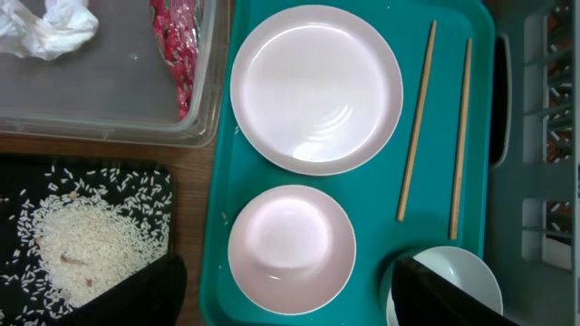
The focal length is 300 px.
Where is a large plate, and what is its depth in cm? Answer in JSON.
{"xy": [315, 88], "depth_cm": 33.0}
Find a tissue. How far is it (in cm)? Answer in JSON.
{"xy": [50, 26], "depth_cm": 27.6}
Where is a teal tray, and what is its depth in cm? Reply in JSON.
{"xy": [227, 181], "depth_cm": 31.8}
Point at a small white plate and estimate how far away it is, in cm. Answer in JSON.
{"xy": [290, 249], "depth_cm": 31.7}
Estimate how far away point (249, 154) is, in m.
0.323
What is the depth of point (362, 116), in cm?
33.2
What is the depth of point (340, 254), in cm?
29.7
